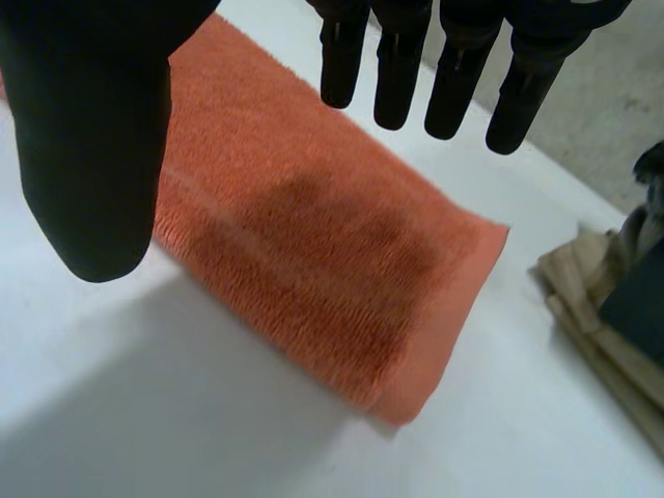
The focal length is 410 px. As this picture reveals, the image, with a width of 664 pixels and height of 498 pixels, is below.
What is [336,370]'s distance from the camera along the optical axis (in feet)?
0.531

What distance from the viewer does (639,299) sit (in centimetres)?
19.6

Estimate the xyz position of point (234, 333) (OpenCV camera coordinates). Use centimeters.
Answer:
(-3.6, 3.3, 15.6)

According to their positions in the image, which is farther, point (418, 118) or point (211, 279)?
point (418, 118)

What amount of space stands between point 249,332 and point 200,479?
0.055 m

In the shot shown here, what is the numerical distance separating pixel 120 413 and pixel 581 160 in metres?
0.628

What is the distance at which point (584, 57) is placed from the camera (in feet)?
1.696

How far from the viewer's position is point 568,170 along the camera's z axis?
576 mm

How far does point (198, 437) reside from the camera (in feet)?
0.410

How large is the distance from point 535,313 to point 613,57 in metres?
0.428

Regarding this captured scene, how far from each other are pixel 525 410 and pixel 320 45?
0.393 metres

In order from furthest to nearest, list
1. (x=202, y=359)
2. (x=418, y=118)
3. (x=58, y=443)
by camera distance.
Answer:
(x=418, y=118) > (x=202, y=359) > (x=58, y=443)

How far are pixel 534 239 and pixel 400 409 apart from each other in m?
0.243

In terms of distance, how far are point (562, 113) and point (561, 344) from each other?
0.424 meters

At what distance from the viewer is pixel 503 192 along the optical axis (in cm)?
38.8

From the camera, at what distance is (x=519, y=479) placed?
0.551 feet

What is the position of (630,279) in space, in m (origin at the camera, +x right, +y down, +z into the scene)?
(0.148, 0.017, 0.199)

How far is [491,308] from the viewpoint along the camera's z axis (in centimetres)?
24.3

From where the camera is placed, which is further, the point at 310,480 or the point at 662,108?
the point at 662,108

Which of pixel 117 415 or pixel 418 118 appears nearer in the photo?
pixel 117 415

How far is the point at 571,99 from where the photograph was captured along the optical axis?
542mm

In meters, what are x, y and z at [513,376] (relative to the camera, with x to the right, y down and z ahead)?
(0.096, 0.068, 0.211)

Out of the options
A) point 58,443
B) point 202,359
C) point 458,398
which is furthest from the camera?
point 458,398
